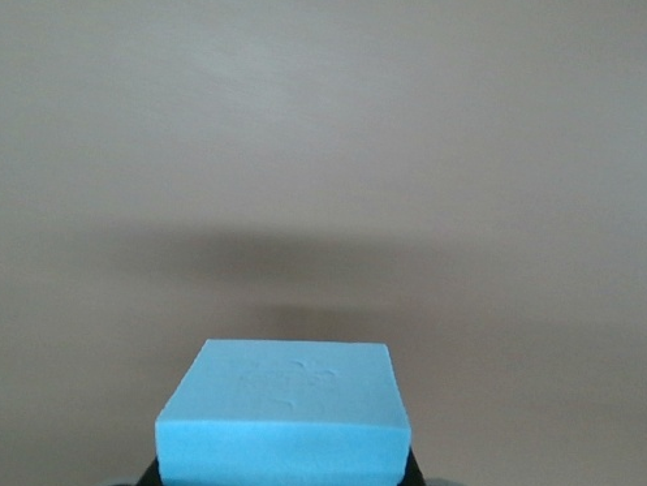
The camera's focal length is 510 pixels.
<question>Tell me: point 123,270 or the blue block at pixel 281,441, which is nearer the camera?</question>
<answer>blue block at pixel 281,441</answer>
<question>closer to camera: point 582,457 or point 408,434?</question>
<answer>point 408,434</answer>
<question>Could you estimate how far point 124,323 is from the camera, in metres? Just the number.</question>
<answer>0.317</answer>
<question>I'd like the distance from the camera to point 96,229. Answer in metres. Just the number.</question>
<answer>0.304</answer>
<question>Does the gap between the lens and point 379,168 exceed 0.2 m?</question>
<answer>yes</answer>
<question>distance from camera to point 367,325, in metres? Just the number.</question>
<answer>0.334</answer>
